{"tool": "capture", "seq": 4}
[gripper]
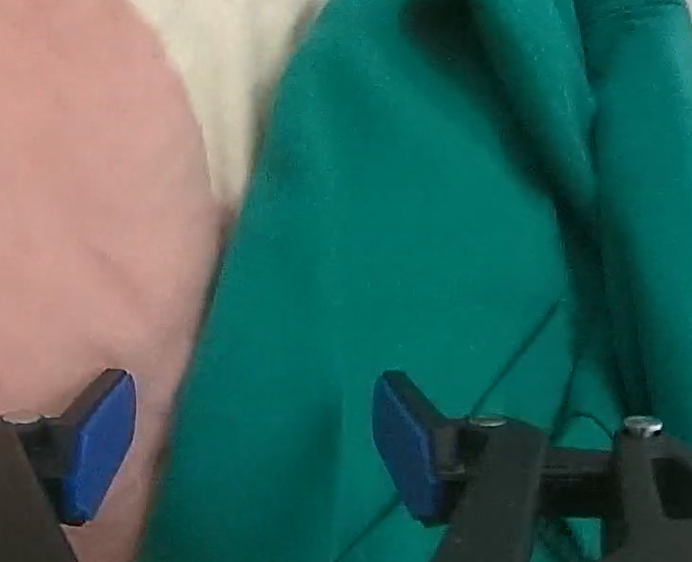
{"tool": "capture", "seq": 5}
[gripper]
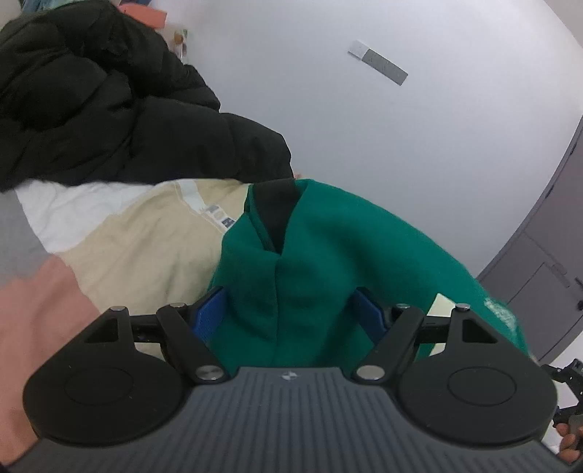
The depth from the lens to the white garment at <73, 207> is 0.220 m.
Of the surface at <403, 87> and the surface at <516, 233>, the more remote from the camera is the surface at <516, 233>.
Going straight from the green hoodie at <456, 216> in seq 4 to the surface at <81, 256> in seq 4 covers 0.138 m.
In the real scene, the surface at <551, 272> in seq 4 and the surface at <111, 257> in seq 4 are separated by 0.181 m, point to point.
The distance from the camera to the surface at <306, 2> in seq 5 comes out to 1.071 m.
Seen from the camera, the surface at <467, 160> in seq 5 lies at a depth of 1.313 m.
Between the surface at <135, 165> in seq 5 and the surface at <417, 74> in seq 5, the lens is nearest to the surface at <135, 165> in seq 5.
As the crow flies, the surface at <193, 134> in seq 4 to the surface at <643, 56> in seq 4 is 0.227 m.
